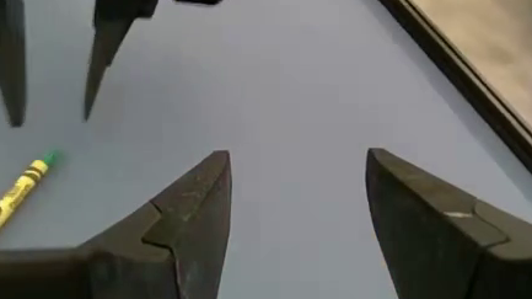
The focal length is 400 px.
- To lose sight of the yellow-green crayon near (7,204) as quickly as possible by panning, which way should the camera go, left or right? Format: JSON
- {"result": "right"}
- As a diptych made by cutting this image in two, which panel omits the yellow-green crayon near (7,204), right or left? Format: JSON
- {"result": "right"}
